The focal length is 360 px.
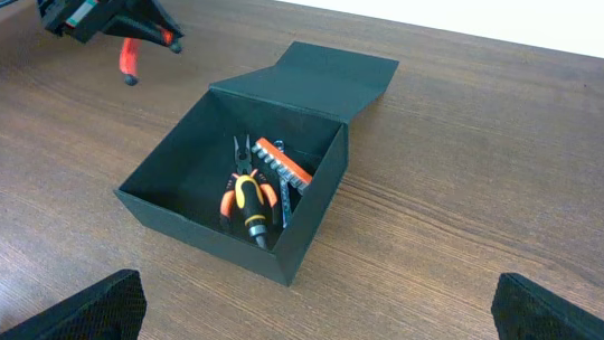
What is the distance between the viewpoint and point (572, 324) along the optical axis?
0.066m

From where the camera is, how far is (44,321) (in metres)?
0.069

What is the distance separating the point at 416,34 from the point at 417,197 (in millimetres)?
368

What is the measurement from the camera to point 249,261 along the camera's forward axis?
0.378m

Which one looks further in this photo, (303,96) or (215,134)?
(215,134)

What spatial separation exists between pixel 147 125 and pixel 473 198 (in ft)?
1.598

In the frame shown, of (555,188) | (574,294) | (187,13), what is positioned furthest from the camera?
(187,13)

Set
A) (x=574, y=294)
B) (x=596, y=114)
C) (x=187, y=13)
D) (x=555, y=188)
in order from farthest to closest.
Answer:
1. (x=187, y=13)
2. (x=596, y=114)
3. (x=555, y=188)
4. (x=574, y=294)

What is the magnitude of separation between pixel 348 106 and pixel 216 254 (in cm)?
24.2

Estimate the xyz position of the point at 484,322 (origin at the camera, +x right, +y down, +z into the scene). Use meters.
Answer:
(0.180, 0.150, 0.352)

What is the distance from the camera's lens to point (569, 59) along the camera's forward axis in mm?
578

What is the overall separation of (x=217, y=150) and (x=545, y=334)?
19.27 inches

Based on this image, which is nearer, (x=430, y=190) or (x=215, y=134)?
(x=430, y=190)

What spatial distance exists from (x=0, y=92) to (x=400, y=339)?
0.779 meters

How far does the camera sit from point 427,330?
0.355 metres

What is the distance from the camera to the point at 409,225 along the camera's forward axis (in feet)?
1.393

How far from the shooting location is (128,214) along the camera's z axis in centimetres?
47.8

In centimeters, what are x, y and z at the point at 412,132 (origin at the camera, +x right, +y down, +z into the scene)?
(15.9, -5.4, 51.4)

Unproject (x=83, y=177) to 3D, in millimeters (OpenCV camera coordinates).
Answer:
(-309, 10, 525)

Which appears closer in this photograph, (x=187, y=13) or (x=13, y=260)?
(x=13, y=260)

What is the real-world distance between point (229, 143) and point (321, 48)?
266 mm

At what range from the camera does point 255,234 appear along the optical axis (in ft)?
1.356

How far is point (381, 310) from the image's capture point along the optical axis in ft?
1.215
